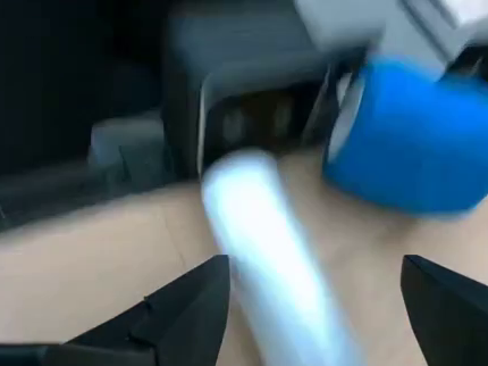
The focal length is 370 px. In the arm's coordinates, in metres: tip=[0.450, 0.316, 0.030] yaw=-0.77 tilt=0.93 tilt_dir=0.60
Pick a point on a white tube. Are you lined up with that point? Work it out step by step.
White tube: at (275, 276)
Going straight down, the gripper lands at: (310, 272)
Offset right in the picture ≈ -0.011 m
Offset up in the picture ≈ -0.002 m
Picture right, in the arm's axes = (cos(yaw), sin(yaw)) = (cos(-0.77), sin(-0.77)) = (0.718, -0.696)
Picture up, in the arm's axes = (-sin(yaw), cos(yaw)) = (0.696, 0.718)
Move = offset right × picture right + offset up × picture up = -0.011 × (0.718, -0.696) + (-0.002) × (0.696, 0.718) = (-0.009, 0.006) m
Target = tip + move = (0.450, 0.316) + (-0.009, 0.006) = (0.441, 0.322) m
Distance to move = √((-0.009)² + 0.006²) = 0.011 m
Lined up (within 0.02 m)? 0.011 < 0.02, so yes
